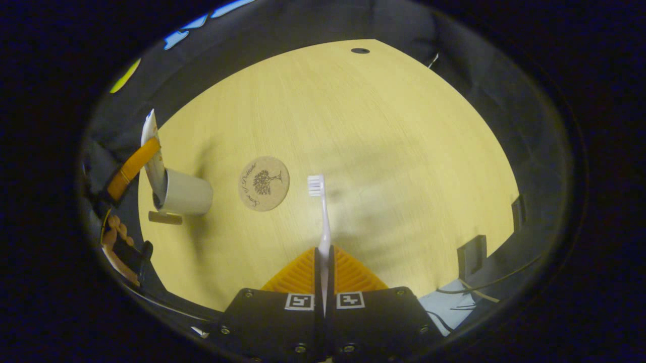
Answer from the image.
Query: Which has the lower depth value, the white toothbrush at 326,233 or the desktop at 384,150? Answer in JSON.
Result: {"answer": "white toothbrush"}
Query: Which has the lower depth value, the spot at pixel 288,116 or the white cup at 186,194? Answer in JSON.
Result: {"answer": "white cup at 186,194"}
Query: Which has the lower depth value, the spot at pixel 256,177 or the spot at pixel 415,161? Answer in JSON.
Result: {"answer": "spot at pixel 415,161"}
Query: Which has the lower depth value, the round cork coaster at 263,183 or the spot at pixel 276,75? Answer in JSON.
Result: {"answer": "round cork coaster at 263,183"}
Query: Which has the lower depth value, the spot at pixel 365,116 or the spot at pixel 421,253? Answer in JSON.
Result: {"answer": "spot at pixel 421,253"}
